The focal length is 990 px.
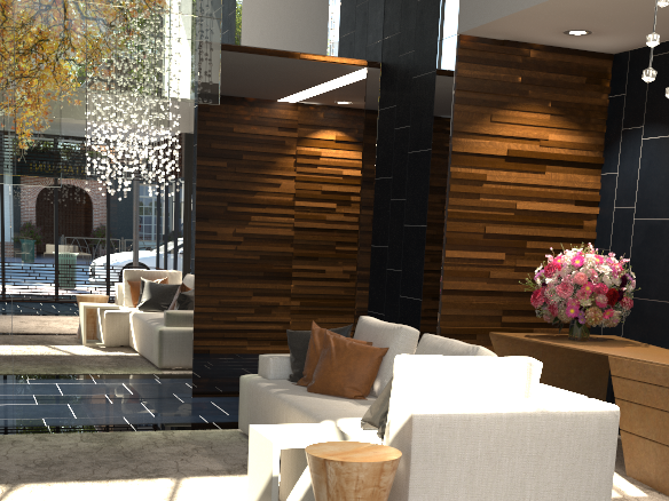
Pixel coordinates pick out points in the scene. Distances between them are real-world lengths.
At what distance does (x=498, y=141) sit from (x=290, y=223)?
4.34m

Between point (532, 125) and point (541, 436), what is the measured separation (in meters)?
3.75

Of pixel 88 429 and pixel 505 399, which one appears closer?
pixel 505 399

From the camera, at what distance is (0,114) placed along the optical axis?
6.67m

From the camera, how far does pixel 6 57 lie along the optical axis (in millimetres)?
6681

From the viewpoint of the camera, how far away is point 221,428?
6854mm

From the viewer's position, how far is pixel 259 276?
37.1ft

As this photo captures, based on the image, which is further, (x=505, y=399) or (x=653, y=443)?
(x=653, y=443)

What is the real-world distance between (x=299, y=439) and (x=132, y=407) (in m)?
3.47

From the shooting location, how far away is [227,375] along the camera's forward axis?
9438 mm

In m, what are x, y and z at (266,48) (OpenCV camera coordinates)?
(-0.54, -1.56, 8.24)

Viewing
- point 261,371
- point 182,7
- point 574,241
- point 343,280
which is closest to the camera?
point 261,371

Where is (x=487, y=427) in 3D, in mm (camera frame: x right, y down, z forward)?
(651, 748, 4133)

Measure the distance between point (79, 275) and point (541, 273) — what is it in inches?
138

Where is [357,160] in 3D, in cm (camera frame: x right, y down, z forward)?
(27, -99, 1167)

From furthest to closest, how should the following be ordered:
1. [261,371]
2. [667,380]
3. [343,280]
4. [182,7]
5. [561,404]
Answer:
[343,280] > [182,7] > [261,371] > [667,380] > [561,404]

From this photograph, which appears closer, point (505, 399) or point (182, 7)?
point (505, 399)

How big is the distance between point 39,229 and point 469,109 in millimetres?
3319

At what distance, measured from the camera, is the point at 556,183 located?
7.60 m

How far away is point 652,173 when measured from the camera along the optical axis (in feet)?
23.5

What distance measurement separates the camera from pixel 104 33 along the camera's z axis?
6893 mm

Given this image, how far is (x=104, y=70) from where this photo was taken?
22.6ft

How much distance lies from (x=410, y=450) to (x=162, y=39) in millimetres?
4013
